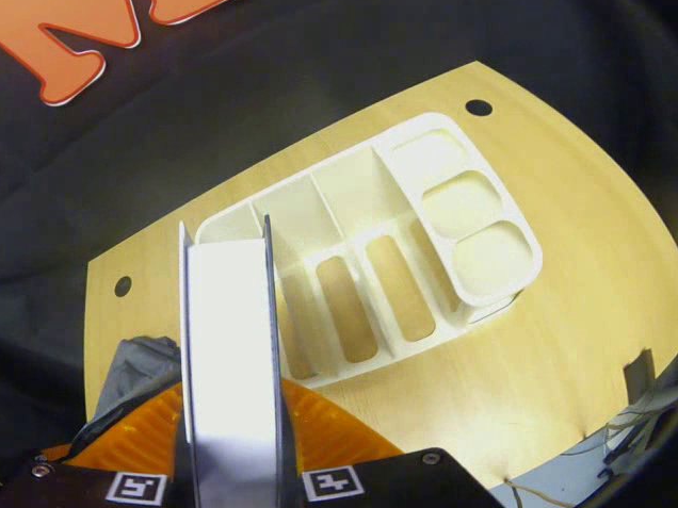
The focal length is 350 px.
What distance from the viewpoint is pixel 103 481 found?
0.166 ft

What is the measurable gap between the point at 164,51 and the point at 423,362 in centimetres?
58.1

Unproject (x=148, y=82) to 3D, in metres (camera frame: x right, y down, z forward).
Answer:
(-0.253, -0.289, 0.377)

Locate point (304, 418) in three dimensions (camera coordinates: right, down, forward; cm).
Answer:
(-0.8, 6.7, 11.1)

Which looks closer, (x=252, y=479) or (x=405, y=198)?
(x=252, y=479)

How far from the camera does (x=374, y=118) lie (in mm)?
646

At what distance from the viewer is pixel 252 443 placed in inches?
4.14

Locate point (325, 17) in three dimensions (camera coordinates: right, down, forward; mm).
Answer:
(19, -399, 403)

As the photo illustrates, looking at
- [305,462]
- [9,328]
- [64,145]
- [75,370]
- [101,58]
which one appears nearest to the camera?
[305,462]

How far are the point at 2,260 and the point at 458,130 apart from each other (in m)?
0.96

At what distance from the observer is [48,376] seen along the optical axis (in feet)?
2.38

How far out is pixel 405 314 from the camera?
17.61 inches

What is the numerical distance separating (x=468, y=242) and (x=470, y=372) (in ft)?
0.60

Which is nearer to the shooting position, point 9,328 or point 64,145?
point 64,145

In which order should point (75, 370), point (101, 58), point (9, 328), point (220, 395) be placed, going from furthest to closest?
point (75, 370), point (9, 328), point (101, 58), point (220, 395)

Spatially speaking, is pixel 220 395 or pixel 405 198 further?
pixel 405 198

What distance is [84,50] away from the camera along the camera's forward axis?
273mm

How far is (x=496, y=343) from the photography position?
15.31 inches

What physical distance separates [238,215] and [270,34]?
0.31 meters

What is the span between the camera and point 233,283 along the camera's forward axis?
0.13 m

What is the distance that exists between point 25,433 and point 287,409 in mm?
1001

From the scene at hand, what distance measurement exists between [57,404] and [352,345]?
0.93 meters

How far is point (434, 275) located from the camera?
0.45 meters
